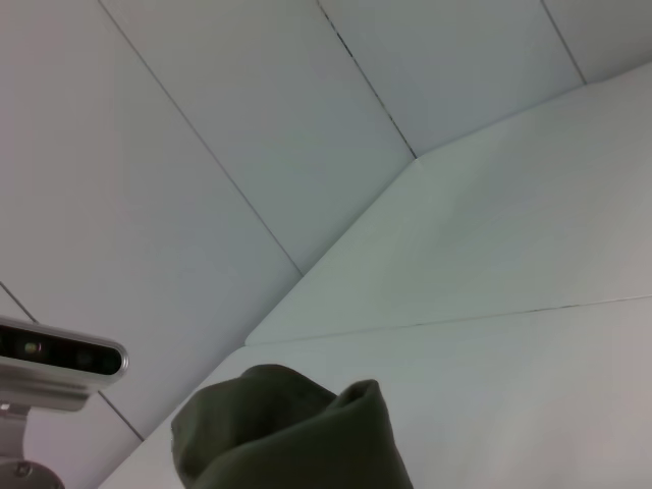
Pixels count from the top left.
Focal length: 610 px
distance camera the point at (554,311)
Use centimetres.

Approx. 53.5 centimeters.

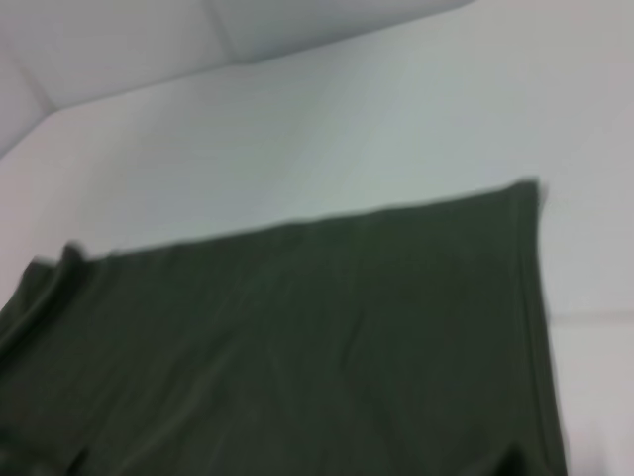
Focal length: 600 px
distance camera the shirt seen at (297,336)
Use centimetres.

Approx. 40.9 centimeters.

